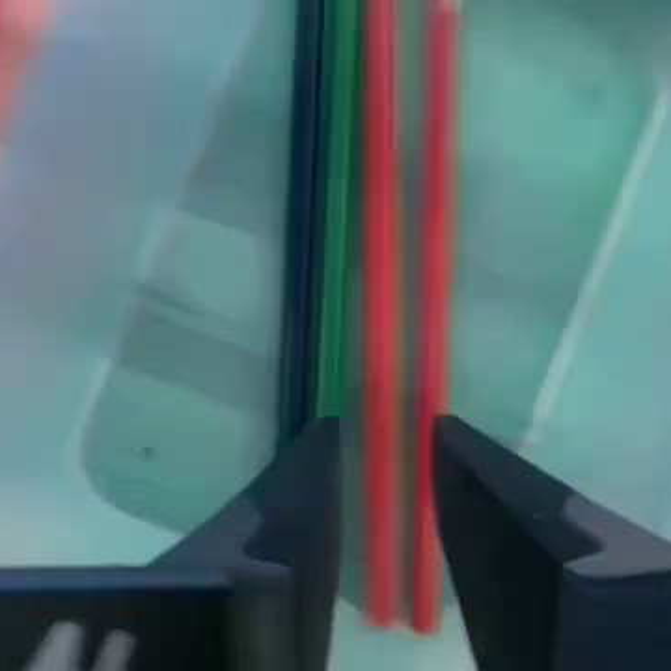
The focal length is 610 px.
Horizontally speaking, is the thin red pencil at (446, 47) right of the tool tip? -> Yes.
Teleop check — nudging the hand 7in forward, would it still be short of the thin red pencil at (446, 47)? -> No.
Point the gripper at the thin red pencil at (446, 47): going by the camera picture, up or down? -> Up.
